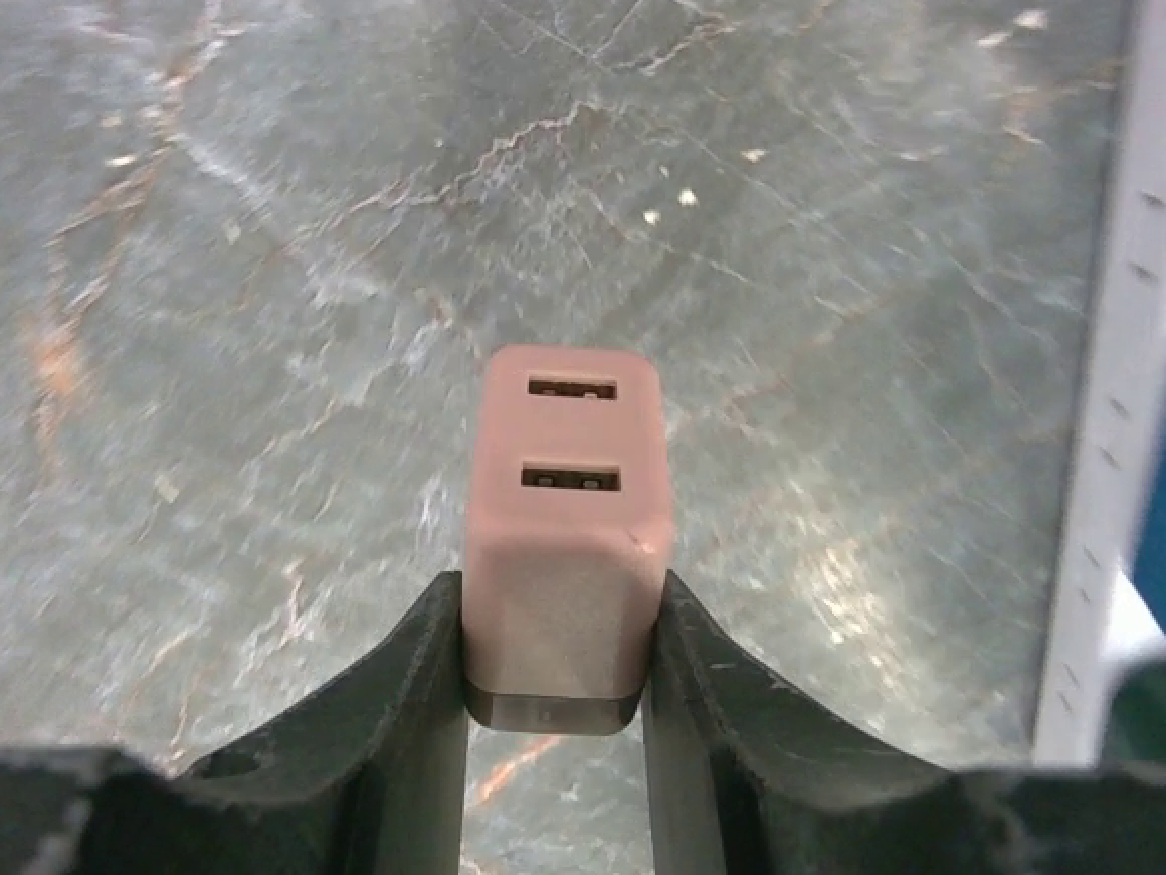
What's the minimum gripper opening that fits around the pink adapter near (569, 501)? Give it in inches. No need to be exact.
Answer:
1
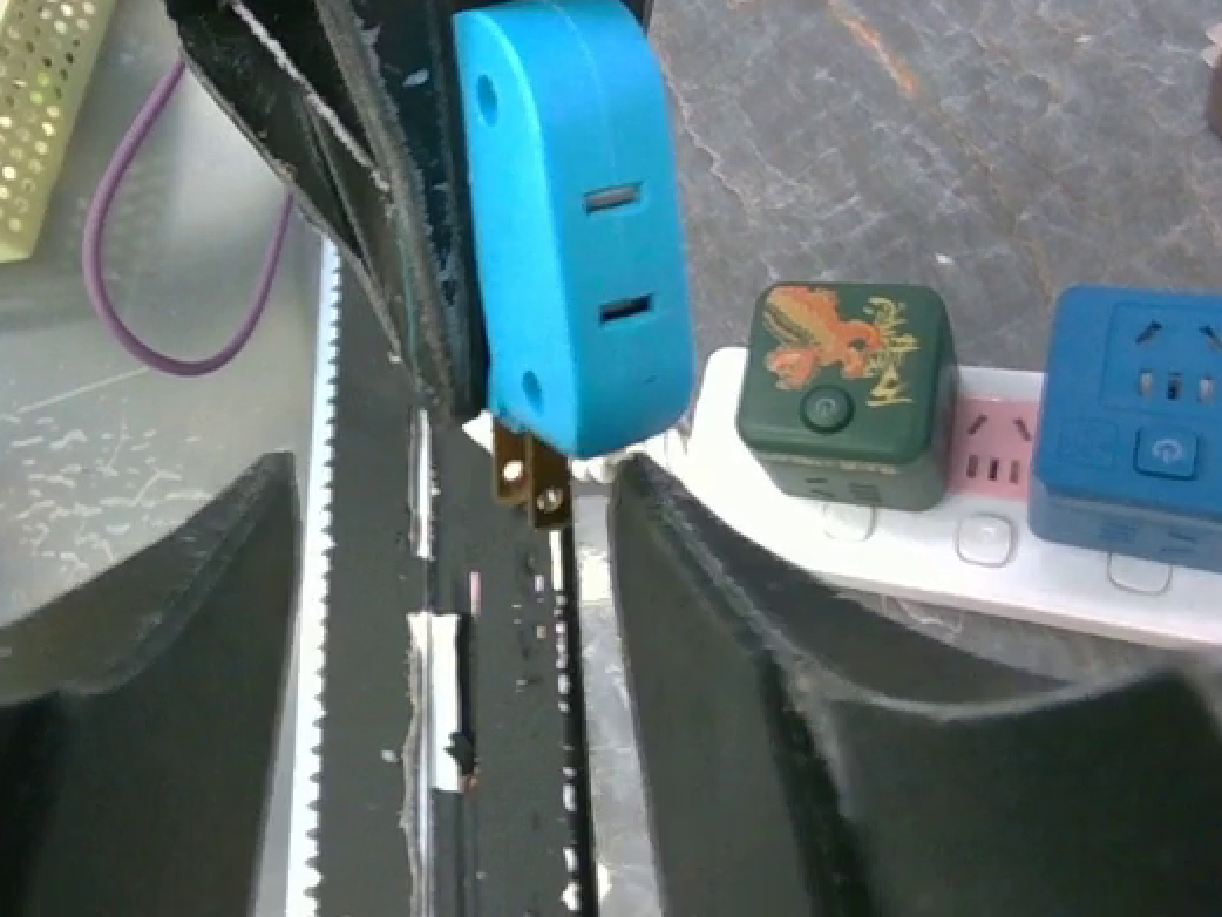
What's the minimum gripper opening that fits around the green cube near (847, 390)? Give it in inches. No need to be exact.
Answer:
2
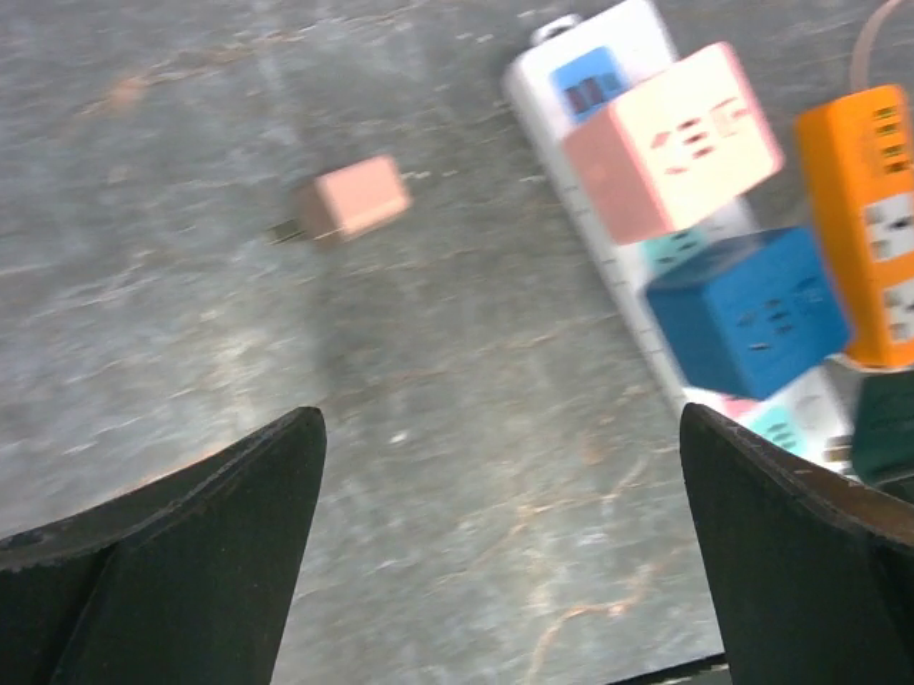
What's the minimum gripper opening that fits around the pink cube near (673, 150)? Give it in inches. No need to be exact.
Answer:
3
